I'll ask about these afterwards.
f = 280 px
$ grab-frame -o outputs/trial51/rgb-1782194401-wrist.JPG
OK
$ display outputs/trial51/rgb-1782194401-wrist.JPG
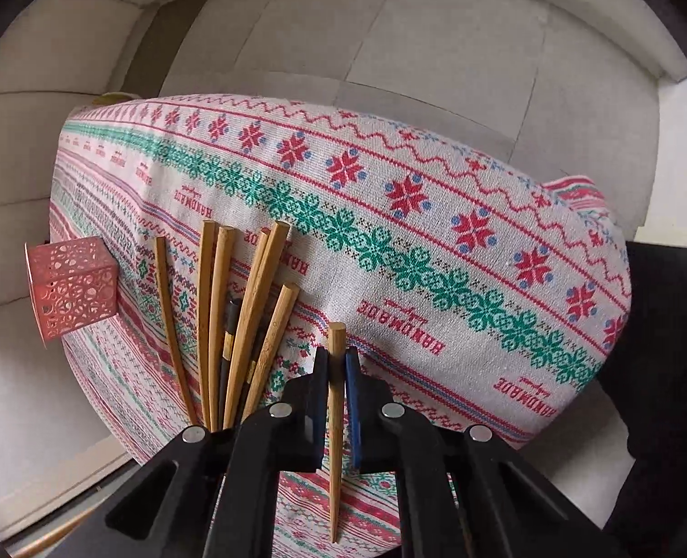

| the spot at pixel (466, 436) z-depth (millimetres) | 66 |
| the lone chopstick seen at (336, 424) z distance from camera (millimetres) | 122 |
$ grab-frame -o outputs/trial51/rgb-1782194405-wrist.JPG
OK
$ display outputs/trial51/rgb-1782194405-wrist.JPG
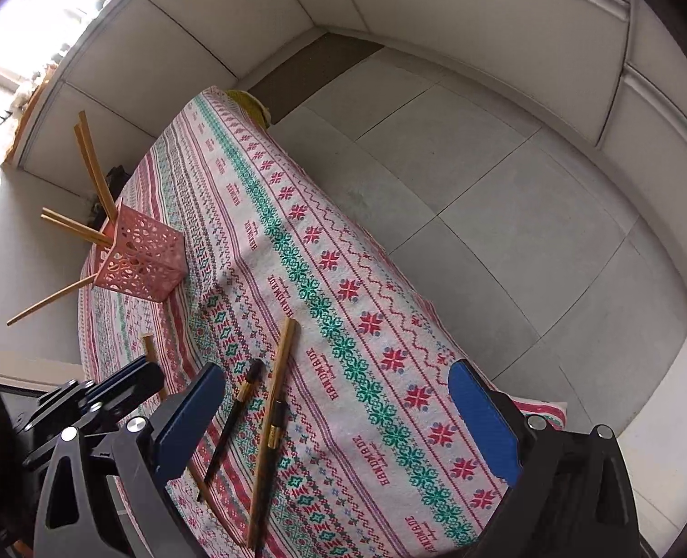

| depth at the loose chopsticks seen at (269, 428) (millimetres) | 184 |
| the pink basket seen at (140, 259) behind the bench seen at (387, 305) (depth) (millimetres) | 47 |
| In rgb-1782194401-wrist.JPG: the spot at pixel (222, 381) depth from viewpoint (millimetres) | 156 |
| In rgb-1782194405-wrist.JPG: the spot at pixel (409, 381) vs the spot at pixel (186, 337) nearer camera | spot at pixel (409, 381) |
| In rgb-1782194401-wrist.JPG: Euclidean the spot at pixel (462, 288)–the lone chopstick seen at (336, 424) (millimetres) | 85 |
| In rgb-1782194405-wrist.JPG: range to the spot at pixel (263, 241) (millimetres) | 231 |
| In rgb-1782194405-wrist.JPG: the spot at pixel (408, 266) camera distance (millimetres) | 502 |
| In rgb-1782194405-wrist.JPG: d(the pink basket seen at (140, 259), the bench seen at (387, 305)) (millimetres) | 237 |
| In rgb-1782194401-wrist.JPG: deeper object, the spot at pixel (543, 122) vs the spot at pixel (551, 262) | spot at pixel (543, 122) |
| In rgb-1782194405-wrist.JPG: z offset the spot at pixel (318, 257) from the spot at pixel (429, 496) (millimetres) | 78 |
